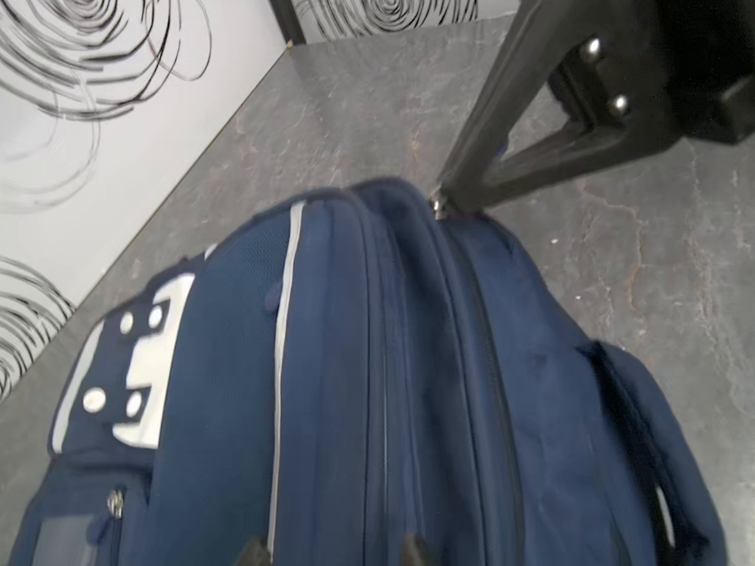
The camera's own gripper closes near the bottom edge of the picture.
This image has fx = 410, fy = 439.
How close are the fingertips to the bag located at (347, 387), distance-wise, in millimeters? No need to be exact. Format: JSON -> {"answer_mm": 71}
